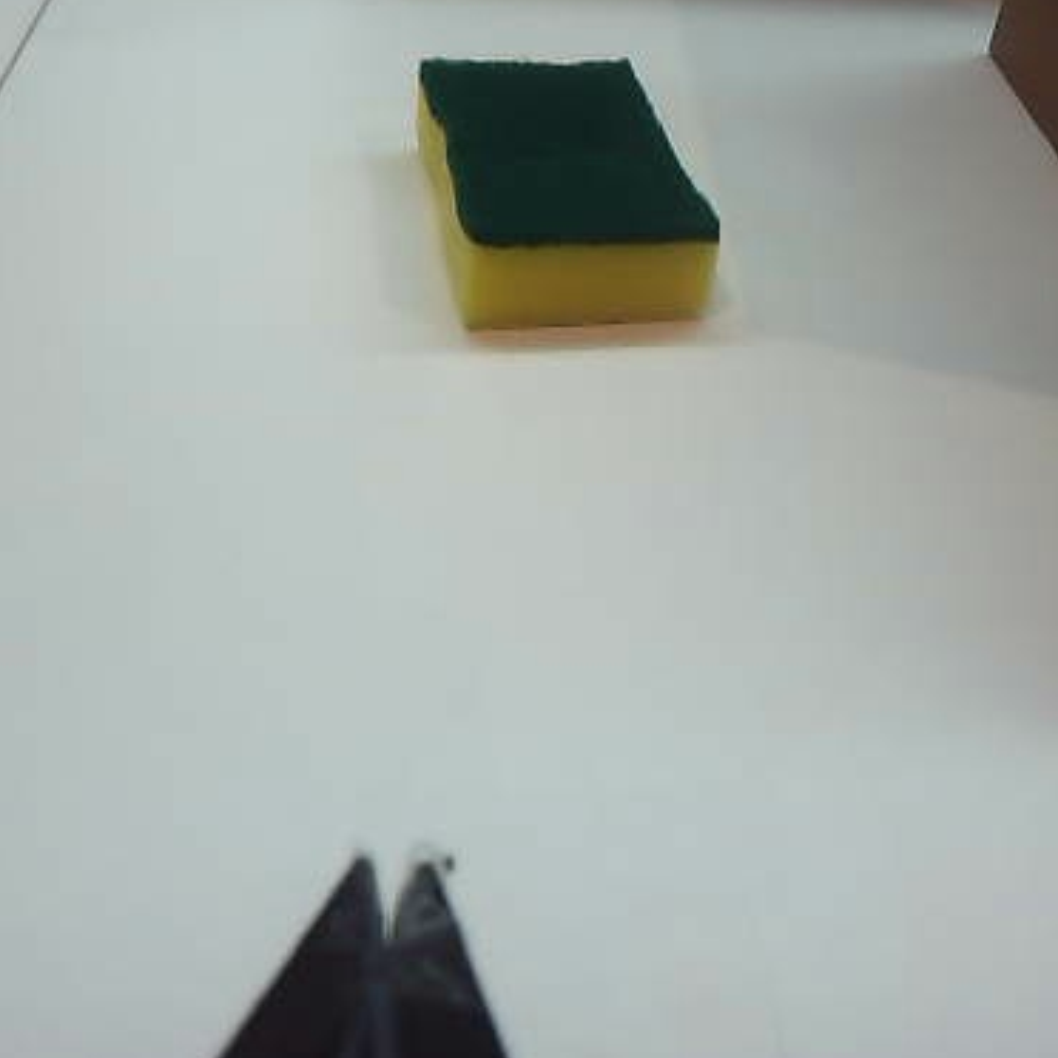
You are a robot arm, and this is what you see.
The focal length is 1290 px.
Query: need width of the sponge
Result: 7.4 cm
